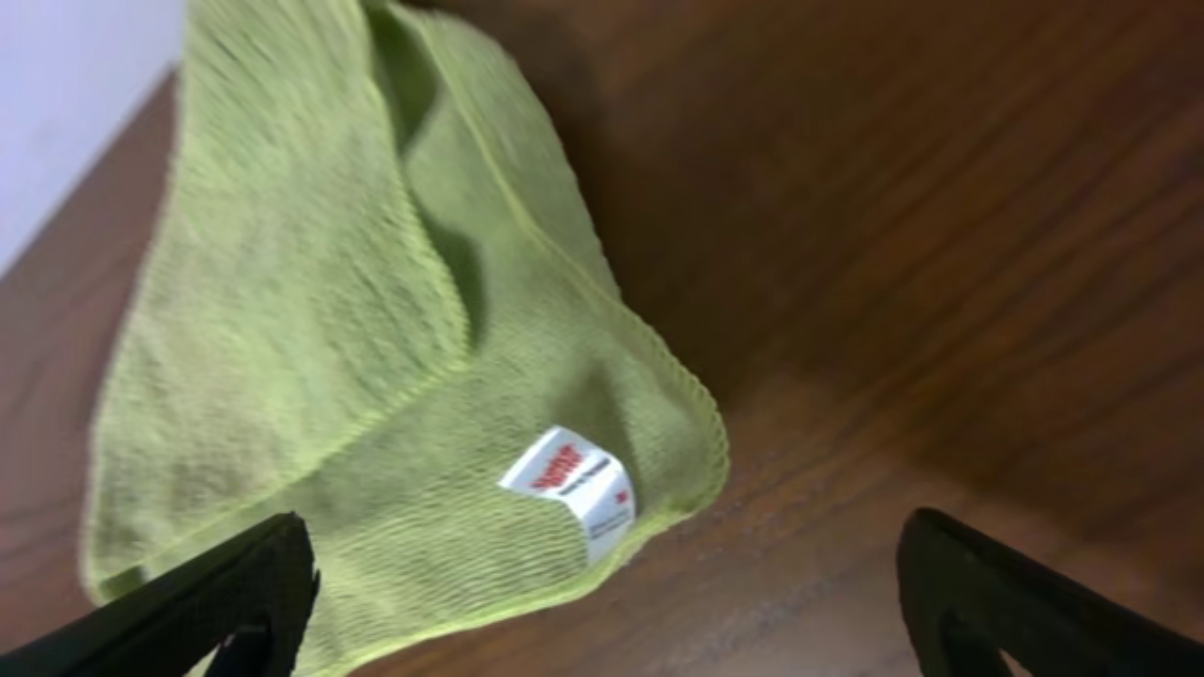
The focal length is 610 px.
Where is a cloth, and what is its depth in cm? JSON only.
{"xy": [382, 322], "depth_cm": 17.3}
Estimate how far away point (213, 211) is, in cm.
21.1
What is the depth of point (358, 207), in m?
0.176
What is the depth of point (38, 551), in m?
0.285
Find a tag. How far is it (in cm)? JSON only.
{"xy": [567, 471], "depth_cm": 14.6}
